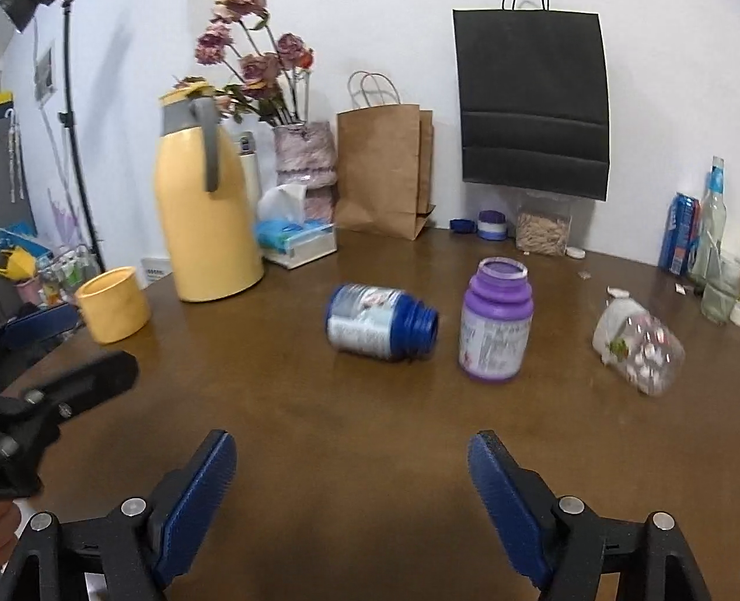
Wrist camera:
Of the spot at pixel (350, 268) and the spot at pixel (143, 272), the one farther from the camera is the spot at pixel (143, 272).
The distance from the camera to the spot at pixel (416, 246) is 0.638 m.
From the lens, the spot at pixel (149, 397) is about 0.298 m away.
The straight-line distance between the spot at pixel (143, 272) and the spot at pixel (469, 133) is 1.352 m.
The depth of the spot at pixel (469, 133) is 0.541 m.
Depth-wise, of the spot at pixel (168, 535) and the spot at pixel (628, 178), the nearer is the spot at pixel (168, 535).
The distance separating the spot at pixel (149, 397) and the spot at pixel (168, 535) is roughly 0.302 m.
